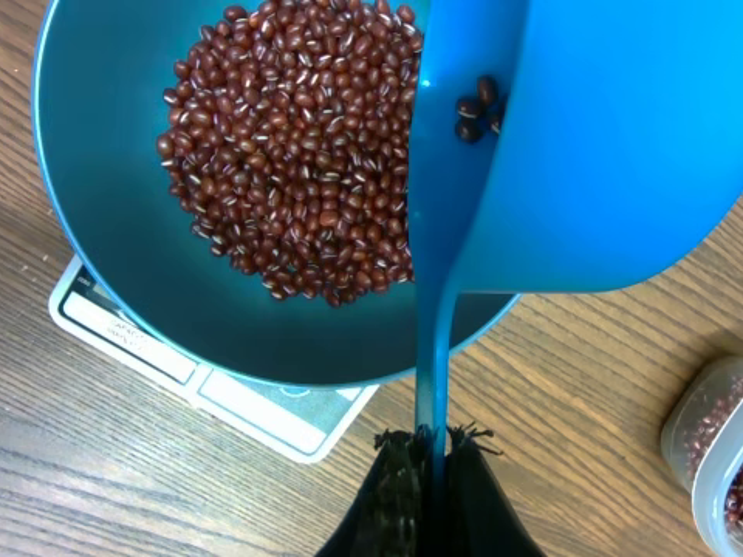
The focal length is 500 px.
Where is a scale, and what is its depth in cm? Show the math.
Location: (296, 418)
Endpoints: (50, 300), (345, 427)
Span in the image = sqrt((345 - 50)**2 + (427 - 300)**2) = 321 px
True span ~ 15.2 cm
Distance = focal length * true span / span in the image = 500 * 15.2 / 321 = 23.7 cm
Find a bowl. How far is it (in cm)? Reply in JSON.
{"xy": [110, 47], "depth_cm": 16.4}
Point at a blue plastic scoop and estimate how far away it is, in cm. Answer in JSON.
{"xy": [564, 208], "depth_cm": 7.8}
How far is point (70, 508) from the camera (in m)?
0.26
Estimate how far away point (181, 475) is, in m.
0.27
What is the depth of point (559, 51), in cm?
6.6
